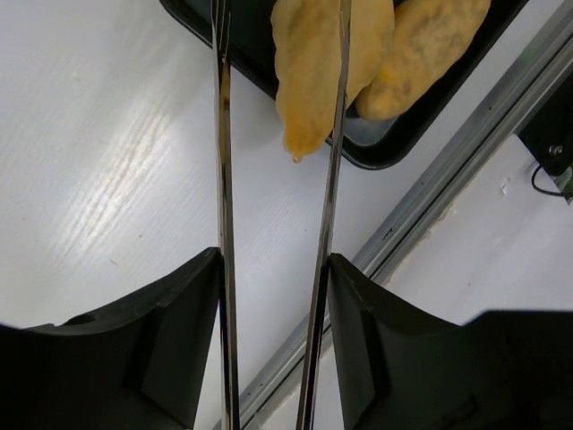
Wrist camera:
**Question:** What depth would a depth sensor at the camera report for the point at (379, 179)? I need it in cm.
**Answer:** 32.9 centimetres.

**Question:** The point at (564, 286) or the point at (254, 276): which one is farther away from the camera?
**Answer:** The more distant is the point at (564, 286).

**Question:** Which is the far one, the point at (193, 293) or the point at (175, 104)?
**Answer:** The point at (175, 104) is further.

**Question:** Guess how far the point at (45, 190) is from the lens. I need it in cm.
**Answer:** Approximately 26.6 centimetres.

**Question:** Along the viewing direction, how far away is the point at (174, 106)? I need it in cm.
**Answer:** The camera is 26.8 centimetres from the point at (174, 106).

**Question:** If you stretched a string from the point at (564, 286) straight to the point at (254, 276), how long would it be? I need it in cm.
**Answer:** Estimated: 39.0 centimetres.

